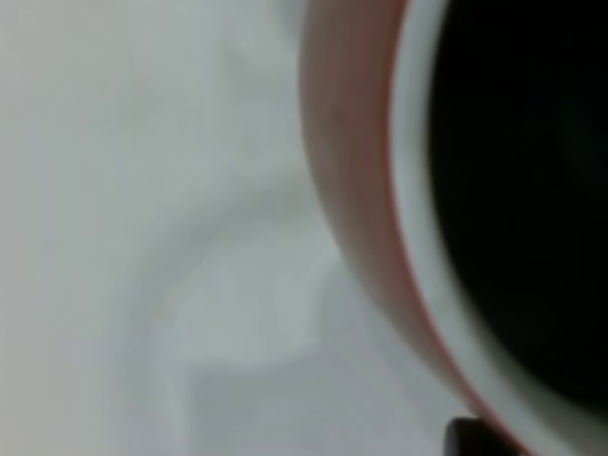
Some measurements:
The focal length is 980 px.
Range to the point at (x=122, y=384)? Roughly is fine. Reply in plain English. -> The camera depth at the point at (x=122, y=384) is 20 centimeters.
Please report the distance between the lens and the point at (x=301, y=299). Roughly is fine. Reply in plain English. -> The camera is separated from the point at (x=301, y=299) by 19 centimeters.
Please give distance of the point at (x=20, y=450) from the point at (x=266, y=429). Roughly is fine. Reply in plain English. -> The point at (x=266, y=429) lies at a distance from the point at (x=20, y=450) of about 5 centimeters.
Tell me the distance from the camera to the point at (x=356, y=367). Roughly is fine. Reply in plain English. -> The camera sees the point at (x=356, y=367) at a depth of 20 centimeters.
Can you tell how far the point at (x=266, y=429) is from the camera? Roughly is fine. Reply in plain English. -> The depth of the point at (x=266, y=429) is 20 centimeters.
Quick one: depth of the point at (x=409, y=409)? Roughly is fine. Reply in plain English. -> The distance between the camera and the point at (x=409, y=409) comes out to 20 centimeters.
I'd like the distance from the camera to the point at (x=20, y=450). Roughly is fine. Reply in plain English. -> The depth of the point at (x=20, y=450) is 20 centimeters.
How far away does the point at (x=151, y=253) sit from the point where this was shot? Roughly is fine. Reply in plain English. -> The point at (x=151, y=253) has a depth from the camera of 19 centimeters.
